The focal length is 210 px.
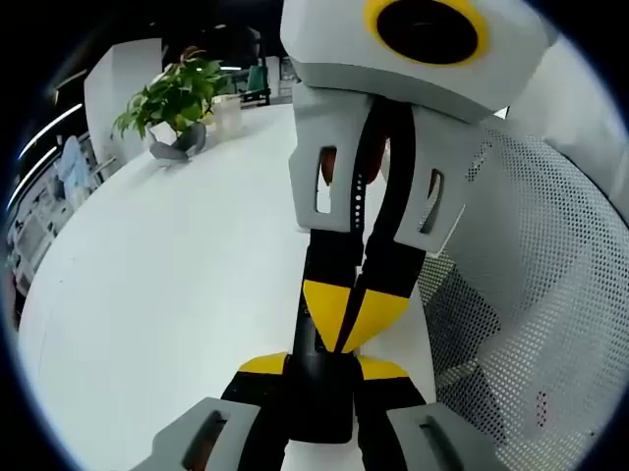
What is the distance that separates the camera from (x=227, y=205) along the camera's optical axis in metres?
0.25

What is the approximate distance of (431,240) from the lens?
0.08 m

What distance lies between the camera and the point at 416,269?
8.8 centimetres

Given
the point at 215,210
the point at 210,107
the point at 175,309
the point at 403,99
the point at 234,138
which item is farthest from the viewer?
the point at 234,138

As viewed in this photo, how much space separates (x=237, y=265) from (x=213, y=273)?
0.03 m

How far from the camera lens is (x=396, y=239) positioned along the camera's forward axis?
0.08 m

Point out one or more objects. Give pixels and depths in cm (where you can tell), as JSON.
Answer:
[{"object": "white round table", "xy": [177, 275], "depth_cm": 17.3}, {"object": "black remote control", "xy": [319, 402], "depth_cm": 9.0}, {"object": "white cup", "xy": [228, 113], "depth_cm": 43.5}, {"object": "potted plant", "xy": [172, 98]}]

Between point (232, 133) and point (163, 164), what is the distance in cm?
22.1

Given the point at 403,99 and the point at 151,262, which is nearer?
the point at 403,99

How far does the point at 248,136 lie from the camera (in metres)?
0.51

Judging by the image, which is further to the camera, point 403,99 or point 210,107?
point 210,107

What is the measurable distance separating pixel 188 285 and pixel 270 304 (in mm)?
89

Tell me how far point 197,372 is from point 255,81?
1.75 m

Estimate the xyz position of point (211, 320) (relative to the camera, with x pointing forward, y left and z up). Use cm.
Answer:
(14.4, 9.2, -5.5)

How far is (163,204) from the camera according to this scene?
0.889ft

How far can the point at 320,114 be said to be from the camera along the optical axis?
0.227 ft

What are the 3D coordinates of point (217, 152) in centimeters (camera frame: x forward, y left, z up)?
(42.8, 27.0, 25.1)

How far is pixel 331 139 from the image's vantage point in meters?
0.07
